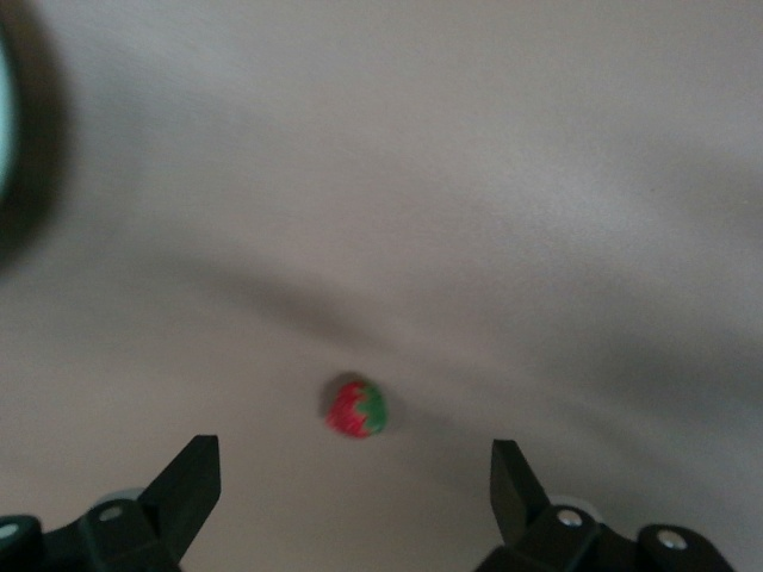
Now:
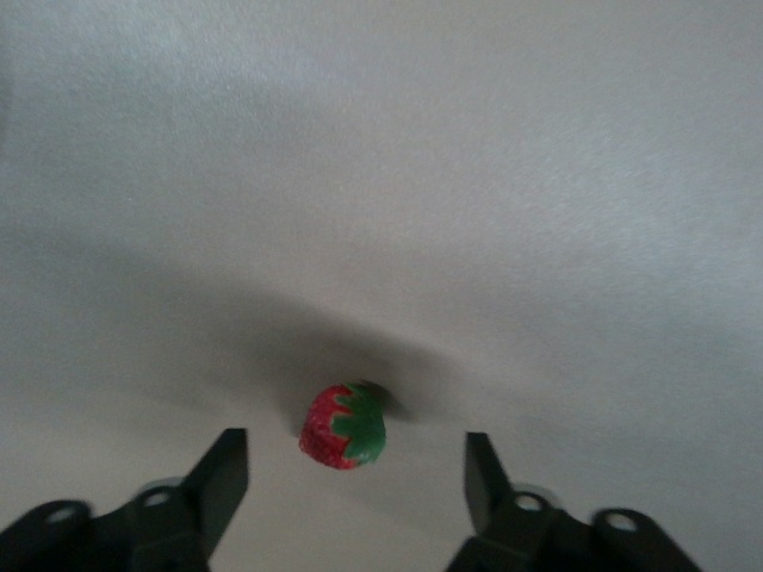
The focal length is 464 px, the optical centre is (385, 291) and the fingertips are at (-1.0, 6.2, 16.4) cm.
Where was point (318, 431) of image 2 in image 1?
[341, 416]
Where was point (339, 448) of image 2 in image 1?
[356, 425]
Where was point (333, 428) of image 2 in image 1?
[352, 413]
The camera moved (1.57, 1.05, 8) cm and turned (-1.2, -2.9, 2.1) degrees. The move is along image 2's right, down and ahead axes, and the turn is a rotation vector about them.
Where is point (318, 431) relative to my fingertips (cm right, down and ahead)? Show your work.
In image 1: (341, 416)
Lens distortion: small
With the camera's turn undone = (341, 416) rotated by (1.2, 2.9, -2.1) degrees = (369, 406)
Disparity in x = 369 − 318 = 51 px
Pixels from centre = 369 − 385 = -16 px
Depth = (focal length × move right − pixels from centre × move ahead) ÷ disparity = (464 × 1.57 − (-16) × 8) ÷ 51 = (728.48 − (-128)) ÷ 51 = 856.48 ÷ 51 = 16.8 cm
Right of the camera = (x − centre x) × depth ÷ focal length = (318 − 385) × 16.8 ÷ 464 = -2.4 cm
Down from the camera = (y − centre y) × depth ÷ focal length = (431 − 291) × 16.8 ÷ 464 = 5.1 cm
From the fingertips = (right, down, depth) − fingertips = (-2.4, 5.1, 16.8) − (-1.0, 6.2, 16.4) = (-1.4, -1.1, 0.4) cm
Between the fingers? maybe
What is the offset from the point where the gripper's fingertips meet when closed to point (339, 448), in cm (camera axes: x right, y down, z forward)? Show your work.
In image 1: (356, 425)
Lens distortion: small
With the camera's turn undone = (356, 425) rotated by (1.2, 2.9, -2.1) degrees = (384, 415)
Disparity in x = 384 − 339 = 45 px
Pixels from centre = 384 − 385 = -1 px
Depth = (focal length × move right − pixels from centre × move ahead) ÷ disparity = (464 × 1.57 − (-1) × 8) ÷ 45 = (728.48 − (-8)) ÷ 45 = 736.48 ÷ 45 = 16.4 cm
Right of the camera = (x − centre x) × depth ÷ focal length = (339 − 385) × 16.4 ÷ 464 = -1.6 cm
Down from the camera = (y − centre y) × depth ÷ focal length = (448 − 291) × 16.4 ÷ 464 = 5.5 cm
From the fingertips = (right, down, depth) − fingertips = (-1.6, 5.5, 16.4) − (-1.0, 6.2, 16.4) = (-0.6, -0.7, 0.0) cm
Between the fingers? yes
